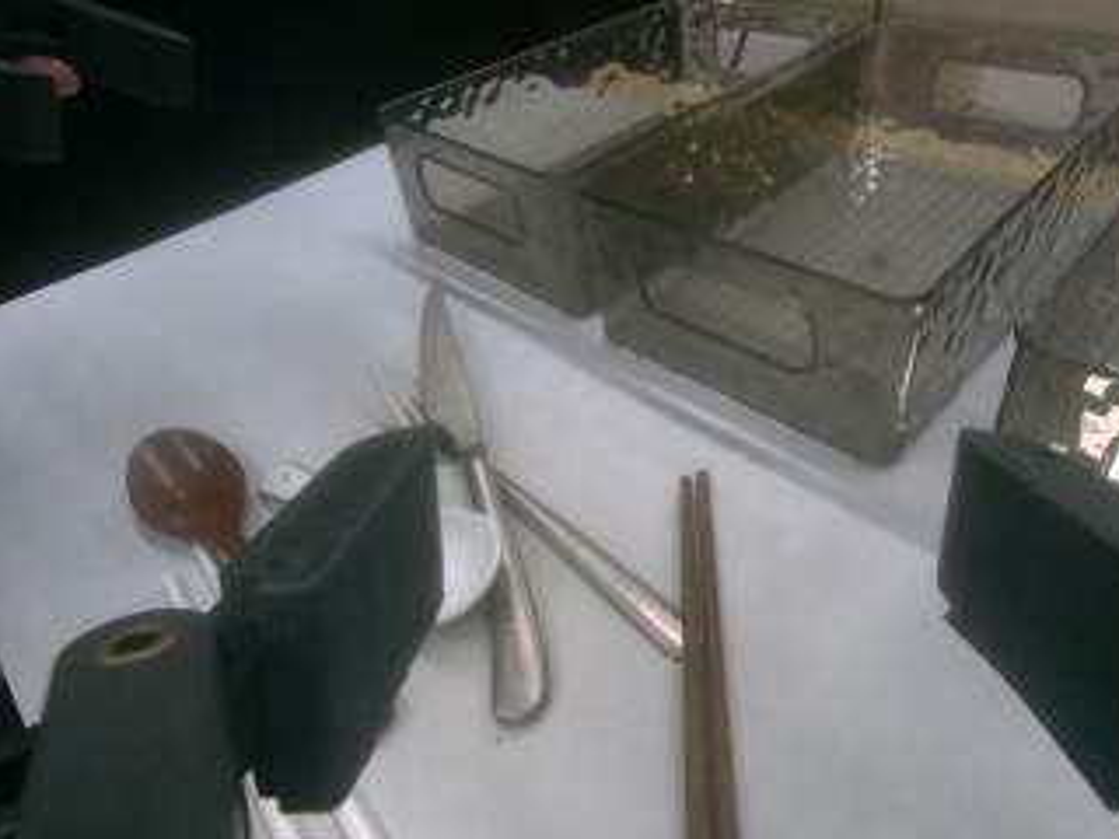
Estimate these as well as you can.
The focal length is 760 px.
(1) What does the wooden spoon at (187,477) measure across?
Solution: 0.045 m.
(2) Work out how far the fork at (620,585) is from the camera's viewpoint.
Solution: 0.259 m.
